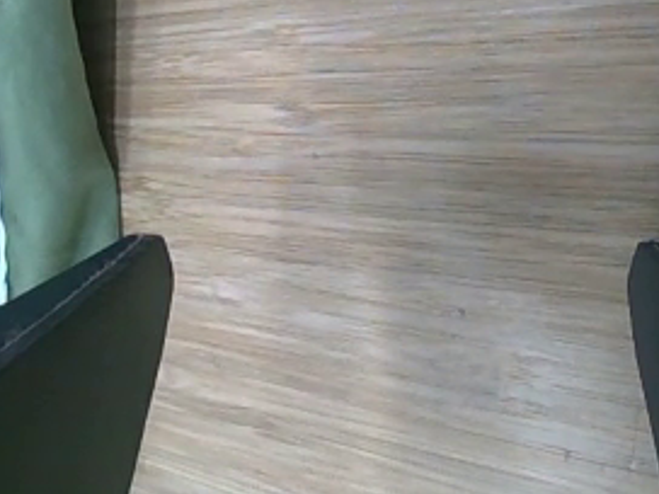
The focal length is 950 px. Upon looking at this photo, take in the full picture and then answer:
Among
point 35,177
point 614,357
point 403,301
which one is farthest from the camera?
point 35,177

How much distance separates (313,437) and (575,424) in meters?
0.062

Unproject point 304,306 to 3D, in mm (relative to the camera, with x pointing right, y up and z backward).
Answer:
(-5, -12, -202)

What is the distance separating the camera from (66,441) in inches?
4.51

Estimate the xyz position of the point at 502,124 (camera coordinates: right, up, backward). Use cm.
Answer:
(3.1, 2.2, -16.5)

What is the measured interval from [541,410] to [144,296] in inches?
2.83

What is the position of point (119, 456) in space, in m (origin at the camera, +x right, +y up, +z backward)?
(-0.028, -0.028, -0.136)

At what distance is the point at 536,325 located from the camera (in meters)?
0.166

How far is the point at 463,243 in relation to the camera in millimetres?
174

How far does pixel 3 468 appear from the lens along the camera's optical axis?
9.9cm

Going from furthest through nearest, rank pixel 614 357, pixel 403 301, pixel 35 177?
pixel 35 177, pixel 403 301, pixel 614 357

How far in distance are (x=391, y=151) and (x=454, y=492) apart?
0.066 meters

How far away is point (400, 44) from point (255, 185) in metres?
0.049

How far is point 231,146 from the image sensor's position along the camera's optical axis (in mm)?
210

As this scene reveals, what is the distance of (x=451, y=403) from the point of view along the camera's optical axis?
180 millimetres

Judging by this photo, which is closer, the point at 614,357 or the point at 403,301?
the point at 614,357

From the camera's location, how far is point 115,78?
0.767 ft

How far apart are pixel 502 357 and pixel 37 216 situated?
4.56 inches

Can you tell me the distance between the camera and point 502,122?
0.165m

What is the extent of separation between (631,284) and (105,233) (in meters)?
0.133

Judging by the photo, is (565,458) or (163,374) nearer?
(565,458)

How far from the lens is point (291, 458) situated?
210 mm

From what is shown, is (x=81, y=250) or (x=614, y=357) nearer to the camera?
(x=614, y=357)
